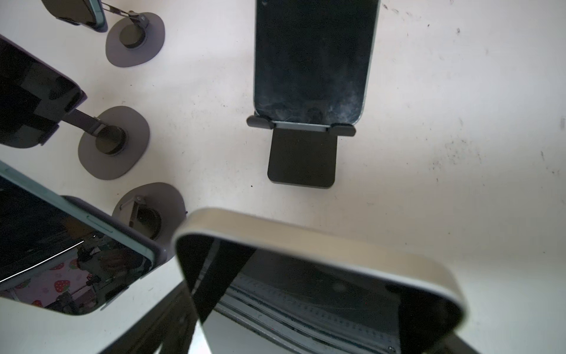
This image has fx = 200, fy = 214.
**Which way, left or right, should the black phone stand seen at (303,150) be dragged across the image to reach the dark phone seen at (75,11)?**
left

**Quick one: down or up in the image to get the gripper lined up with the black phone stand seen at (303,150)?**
up

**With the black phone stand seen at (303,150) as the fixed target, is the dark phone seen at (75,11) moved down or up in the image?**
down

